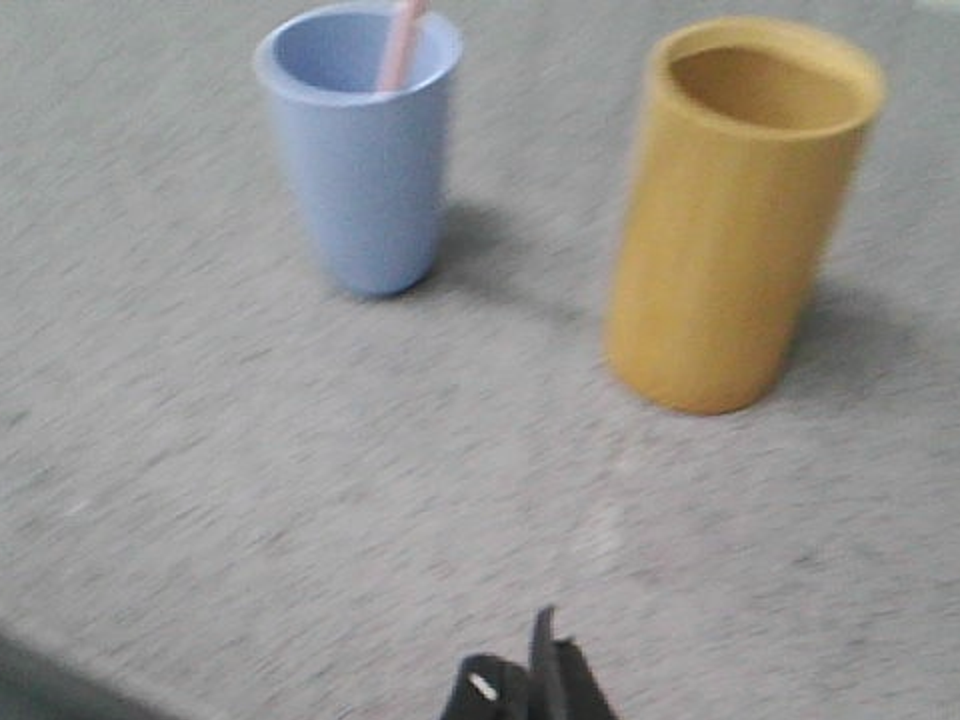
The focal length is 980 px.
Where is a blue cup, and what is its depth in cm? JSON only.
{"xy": [363, 151], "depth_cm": 39.0}
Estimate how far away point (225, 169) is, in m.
0.531
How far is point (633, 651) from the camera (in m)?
0.341
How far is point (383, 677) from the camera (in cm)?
33.2
